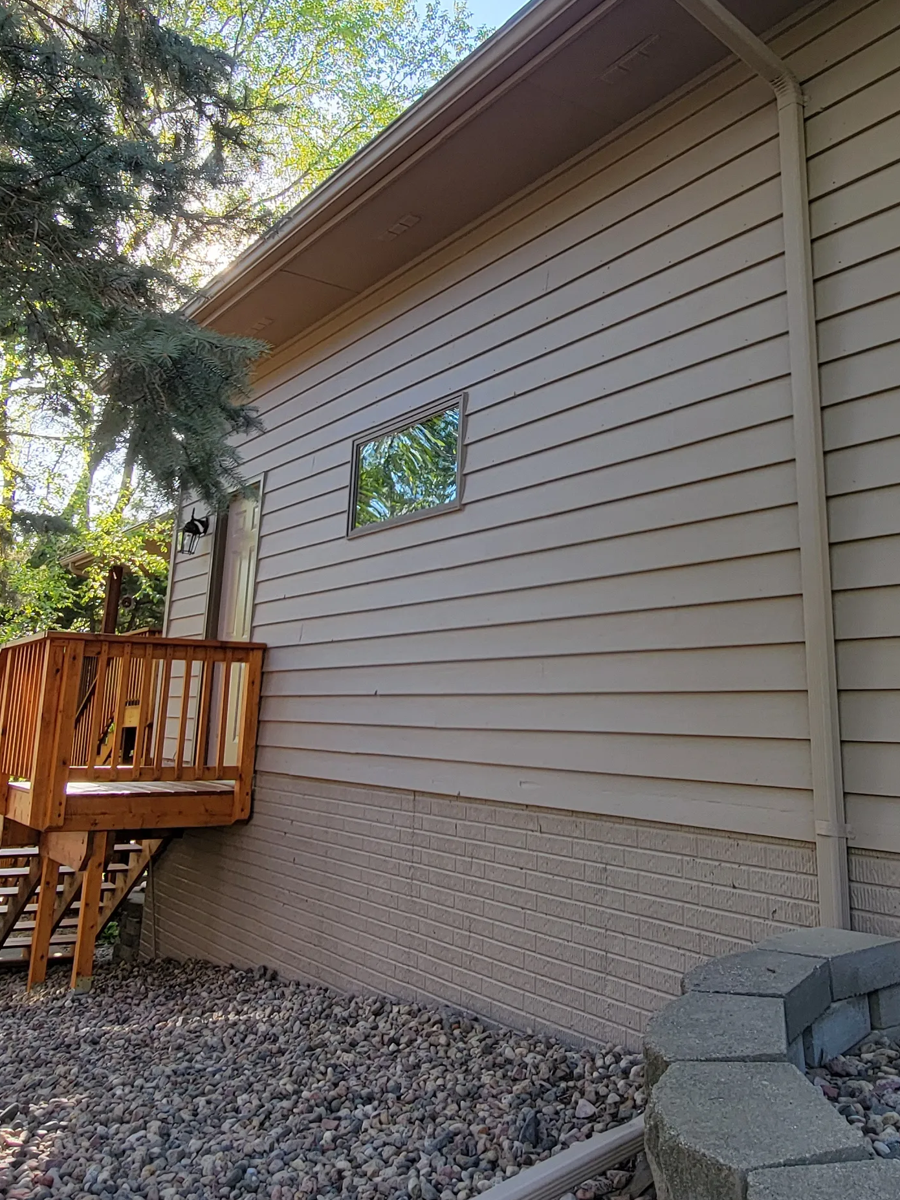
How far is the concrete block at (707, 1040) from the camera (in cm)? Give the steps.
Endpoints: (645, 1042), (784, 1018)
Real span ≈ 28.5 cm
Span in pixels = sqrt((784 - 645)^2 + (1042 - 1018)^2) = 141 px
Focal length ≈ 1080 px
Distance = focal length * real span / span in pixels = 1080 * 28.5 / 141 = 218.3 cm
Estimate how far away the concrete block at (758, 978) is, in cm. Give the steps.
Endpoints: (705, 962), (820, 1015)
Real span ≈ 30.0 cm
Span in pixels = sqrt((820 - 705)^2 + (1015 - 962)^2) = 127 px
Distance = focal length * real span / span in pixels = 1080 * 30.0 / 127 = 255.1 cm
